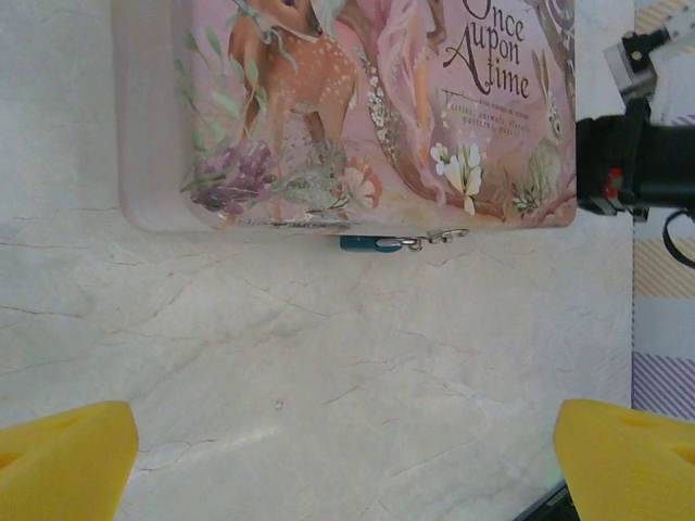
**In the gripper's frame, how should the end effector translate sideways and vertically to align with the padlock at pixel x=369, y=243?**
0.015m to the right; 0.021m down.

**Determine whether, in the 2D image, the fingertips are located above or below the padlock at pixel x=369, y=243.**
Below.

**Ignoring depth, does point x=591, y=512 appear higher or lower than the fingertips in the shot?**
Lower.

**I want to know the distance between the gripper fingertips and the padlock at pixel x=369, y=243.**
0.147m.

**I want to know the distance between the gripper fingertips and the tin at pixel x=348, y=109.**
0.099m.

